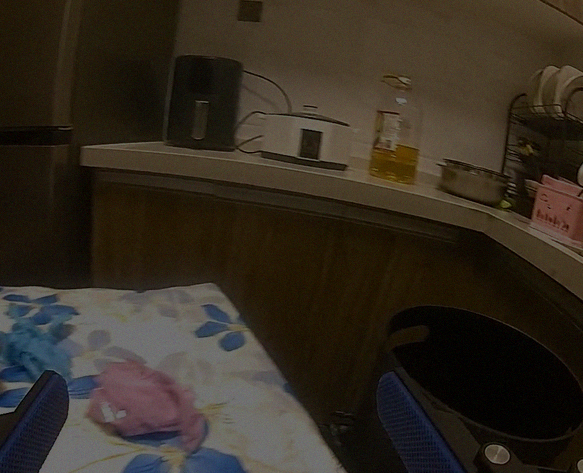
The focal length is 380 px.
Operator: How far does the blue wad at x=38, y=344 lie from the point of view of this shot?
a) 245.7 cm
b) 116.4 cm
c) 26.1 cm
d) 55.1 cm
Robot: c) 26.1 cm
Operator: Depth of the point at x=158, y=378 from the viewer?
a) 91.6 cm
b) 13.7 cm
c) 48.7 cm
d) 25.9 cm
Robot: d) 25.9 cm
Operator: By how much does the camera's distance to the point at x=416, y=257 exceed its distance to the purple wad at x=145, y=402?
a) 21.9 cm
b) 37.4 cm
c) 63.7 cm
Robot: c) 63.7 cm
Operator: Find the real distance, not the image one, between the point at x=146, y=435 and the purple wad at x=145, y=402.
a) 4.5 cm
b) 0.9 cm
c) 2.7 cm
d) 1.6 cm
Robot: c) 2.7 cm
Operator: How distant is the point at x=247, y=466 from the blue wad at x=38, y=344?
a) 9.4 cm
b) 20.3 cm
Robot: b) 20.3 cm
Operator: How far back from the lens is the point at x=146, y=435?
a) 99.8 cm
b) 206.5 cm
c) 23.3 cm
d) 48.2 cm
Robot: c) 23.3 cm
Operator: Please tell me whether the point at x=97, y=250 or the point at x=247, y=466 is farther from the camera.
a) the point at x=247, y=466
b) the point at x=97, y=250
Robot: b) the point at x=97, y=250
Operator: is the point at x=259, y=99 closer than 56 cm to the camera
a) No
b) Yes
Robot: a) No
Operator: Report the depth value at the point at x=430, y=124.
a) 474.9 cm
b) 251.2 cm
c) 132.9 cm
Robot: c) 132.9 cm
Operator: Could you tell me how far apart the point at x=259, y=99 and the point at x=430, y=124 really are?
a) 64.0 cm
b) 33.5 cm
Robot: a) 64.0 cm
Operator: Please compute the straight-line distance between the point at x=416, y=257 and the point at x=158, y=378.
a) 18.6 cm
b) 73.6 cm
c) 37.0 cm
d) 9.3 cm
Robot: b) 73.6 cm
